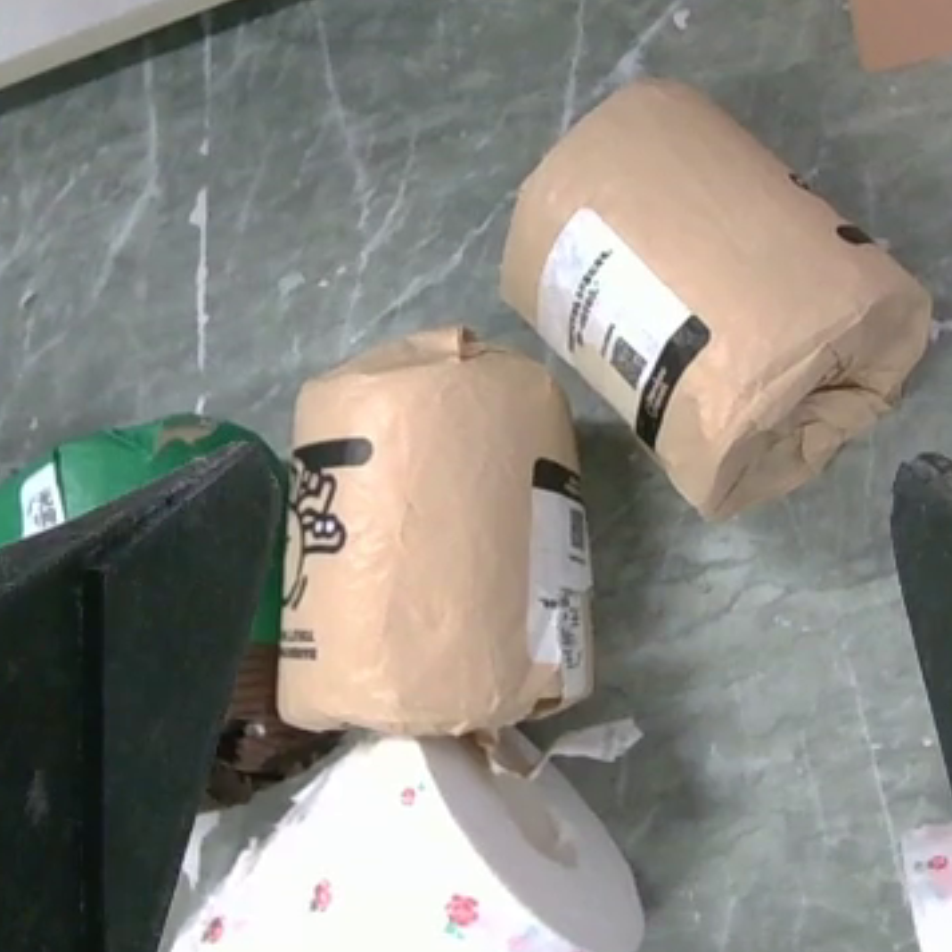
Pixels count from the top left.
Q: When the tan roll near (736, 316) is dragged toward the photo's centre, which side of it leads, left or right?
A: Left
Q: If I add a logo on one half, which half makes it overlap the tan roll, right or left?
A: Right
